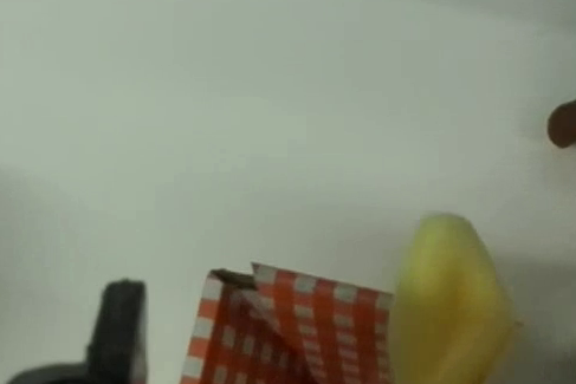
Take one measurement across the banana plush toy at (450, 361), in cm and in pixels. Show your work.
True size ≈ 2.3 cm
Opposite edges: (388, 350), (493, 370)
Size in the image = √((493 - 388)² + (370 - 350)²) = 107 px
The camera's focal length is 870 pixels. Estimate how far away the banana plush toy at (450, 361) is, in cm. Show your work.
Depth = focal length · true size / size in the image = 870 · 2.3 / 107 = 18.7 cm
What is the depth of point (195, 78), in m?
0.368
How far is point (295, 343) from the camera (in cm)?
25.1
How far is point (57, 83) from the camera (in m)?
0.390
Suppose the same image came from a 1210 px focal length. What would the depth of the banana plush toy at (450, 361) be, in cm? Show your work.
Depth = focal length · true size / size in the image = 1210 · 2.3 / 107 = 26.0 cm
